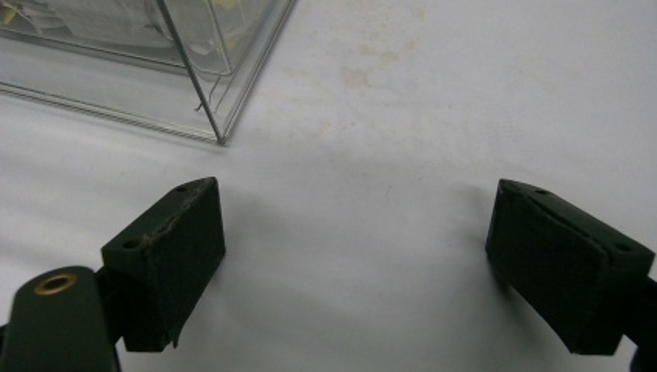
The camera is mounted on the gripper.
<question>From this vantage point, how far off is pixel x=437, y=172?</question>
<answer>About 11.4 centimetres.</answer>
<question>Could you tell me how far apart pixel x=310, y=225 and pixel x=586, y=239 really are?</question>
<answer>About 6.9 centimetres.</answer>
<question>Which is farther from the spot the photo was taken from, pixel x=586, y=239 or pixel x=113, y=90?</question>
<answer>Pixel x=113, y=90.</answer>
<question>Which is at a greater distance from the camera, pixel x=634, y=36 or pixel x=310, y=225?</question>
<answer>Pixel x=634, y=36.</answer>
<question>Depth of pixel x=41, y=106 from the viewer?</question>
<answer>About 12.4 centimetres.</answer>
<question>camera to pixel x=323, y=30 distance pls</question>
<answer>About 14.5 centimetres.</answer>
